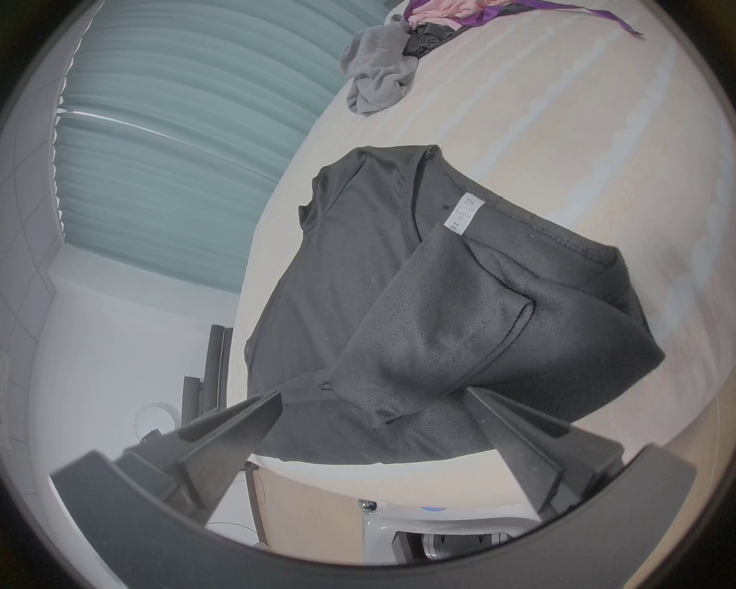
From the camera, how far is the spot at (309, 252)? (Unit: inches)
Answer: 12.3 in.
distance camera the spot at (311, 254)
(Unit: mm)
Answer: 305 mm.
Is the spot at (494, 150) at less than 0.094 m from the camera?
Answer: No.
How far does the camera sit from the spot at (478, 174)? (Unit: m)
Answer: 0.128 m.
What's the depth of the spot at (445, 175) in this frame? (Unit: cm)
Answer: 14.9 cm.
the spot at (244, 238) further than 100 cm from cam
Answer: Yes.
